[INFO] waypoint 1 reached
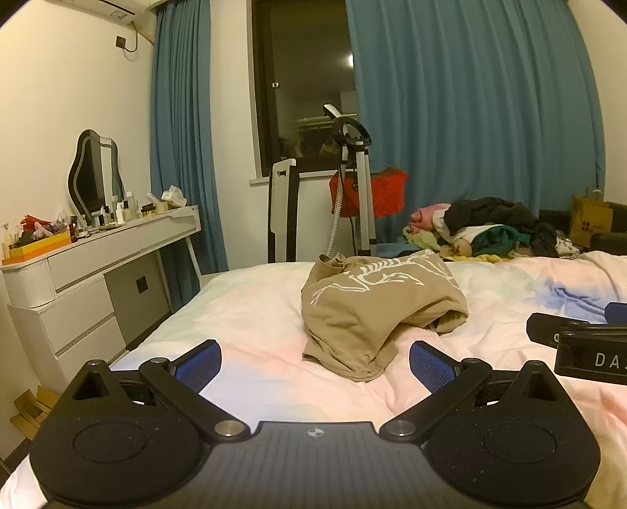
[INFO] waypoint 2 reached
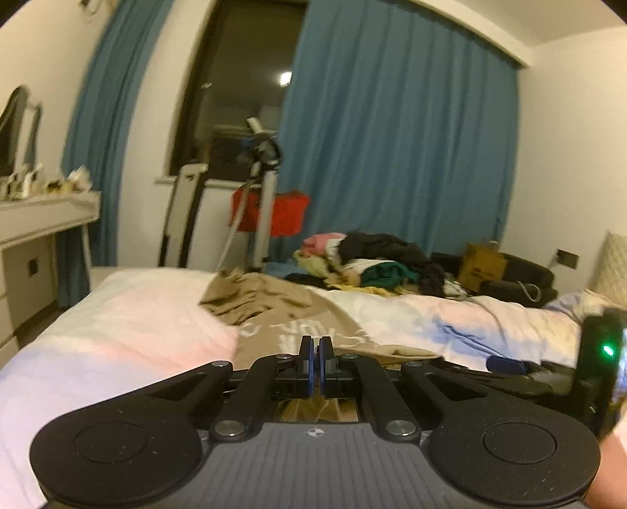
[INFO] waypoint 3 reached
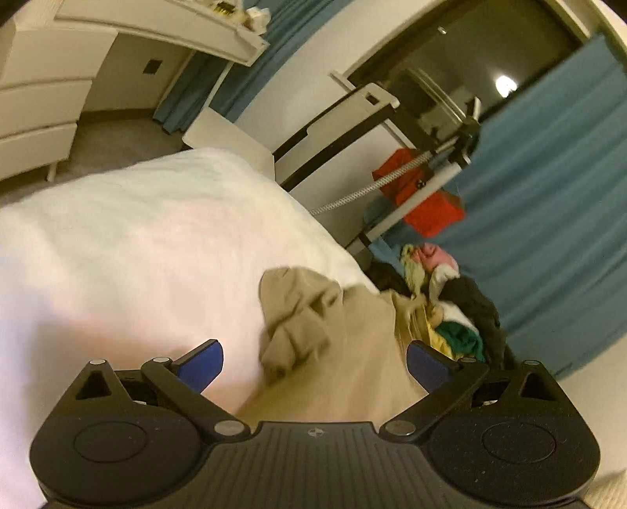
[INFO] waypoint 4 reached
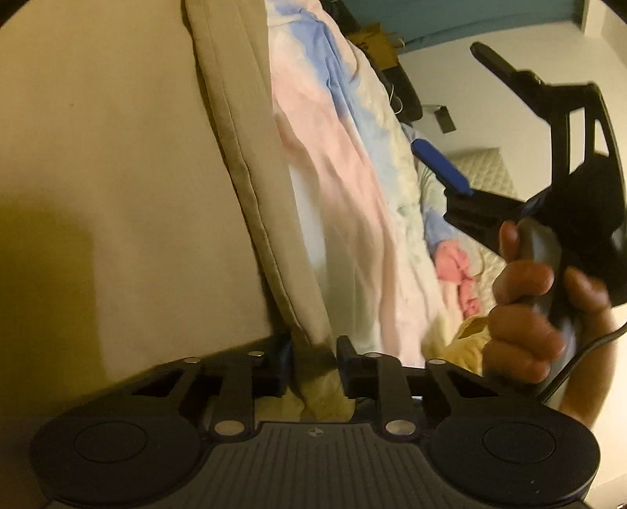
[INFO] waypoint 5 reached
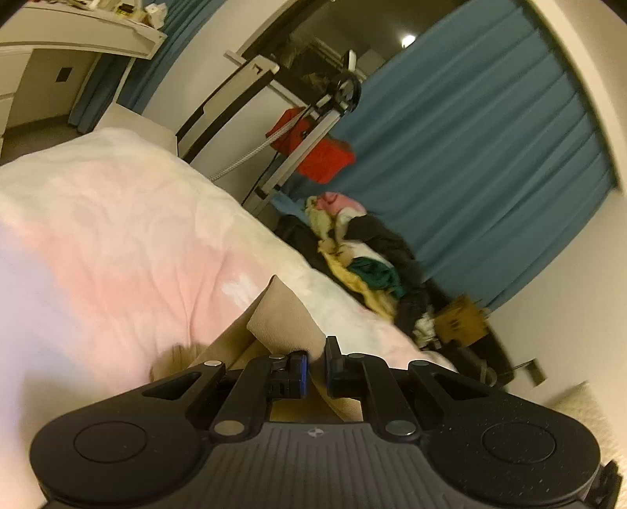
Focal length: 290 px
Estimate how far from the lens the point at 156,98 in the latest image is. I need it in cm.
134 centimetres

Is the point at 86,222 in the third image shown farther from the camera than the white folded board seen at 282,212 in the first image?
No

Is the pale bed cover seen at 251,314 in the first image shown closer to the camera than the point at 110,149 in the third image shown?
Yes

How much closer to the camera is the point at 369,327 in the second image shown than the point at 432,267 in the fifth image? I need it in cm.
123 centimetres

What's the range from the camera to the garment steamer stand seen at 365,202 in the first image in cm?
110 centimetres

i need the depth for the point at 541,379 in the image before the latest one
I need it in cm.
13 centimetres

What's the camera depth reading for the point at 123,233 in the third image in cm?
20 centimetres

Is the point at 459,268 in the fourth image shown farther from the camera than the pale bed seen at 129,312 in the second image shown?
Yes

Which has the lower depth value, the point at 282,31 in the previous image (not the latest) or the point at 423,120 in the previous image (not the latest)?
The point at 282,31 in the previous image (not the latest)

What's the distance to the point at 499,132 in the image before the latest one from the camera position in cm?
134 centimetres

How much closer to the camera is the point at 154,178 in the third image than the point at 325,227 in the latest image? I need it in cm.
108 centimetres

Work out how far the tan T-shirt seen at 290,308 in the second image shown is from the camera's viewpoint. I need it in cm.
52 centimetres

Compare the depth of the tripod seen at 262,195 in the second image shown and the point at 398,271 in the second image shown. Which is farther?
The point at 398,271 in the second image shown

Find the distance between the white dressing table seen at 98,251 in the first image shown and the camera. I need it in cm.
91 centimetres

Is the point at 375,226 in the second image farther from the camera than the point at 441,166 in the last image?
Yes

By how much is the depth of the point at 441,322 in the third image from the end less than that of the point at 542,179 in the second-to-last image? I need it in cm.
16 centimetres

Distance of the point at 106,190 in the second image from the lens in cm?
140 centimetres

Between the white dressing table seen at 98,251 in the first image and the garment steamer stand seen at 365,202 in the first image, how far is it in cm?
107 centimetres

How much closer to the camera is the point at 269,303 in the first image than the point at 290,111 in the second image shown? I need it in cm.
95 centimetres

